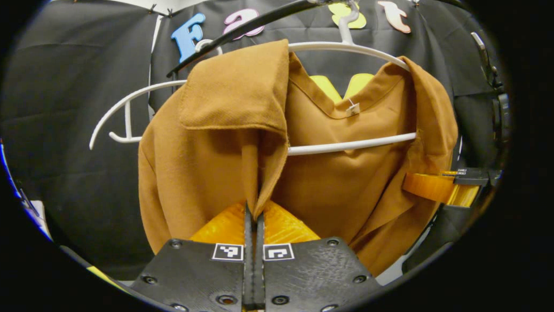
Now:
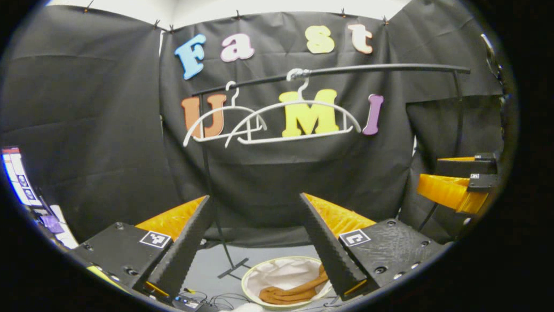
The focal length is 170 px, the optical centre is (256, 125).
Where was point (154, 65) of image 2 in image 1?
[147, 51]
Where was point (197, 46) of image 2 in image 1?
[195, 26]
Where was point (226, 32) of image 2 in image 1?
[230, 9]
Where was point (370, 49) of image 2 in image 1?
[408, 28]
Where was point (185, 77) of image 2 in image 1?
[180, 61]
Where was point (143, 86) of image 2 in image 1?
[130, 74]
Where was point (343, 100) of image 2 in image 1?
hidden
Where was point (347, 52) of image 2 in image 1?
[382, 29]
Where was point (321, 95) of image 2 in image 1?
[356, 82]
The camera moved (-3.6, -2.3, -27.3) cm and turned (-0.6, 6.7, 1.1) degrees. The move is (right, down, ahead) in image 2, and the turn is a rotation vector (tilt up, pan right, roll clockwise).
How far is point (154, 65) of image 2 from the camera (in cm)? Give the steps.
Match in image 1: (147, 51)
Lens distortion: too large to triangulate
Depth by eye ≈ 93.9 cm
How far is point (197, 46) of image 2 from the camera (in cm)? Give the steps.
Match in image 1: (195, 26)
Lens distortion: too large to triangulate
Depth by eye ≈ 99.6 cm
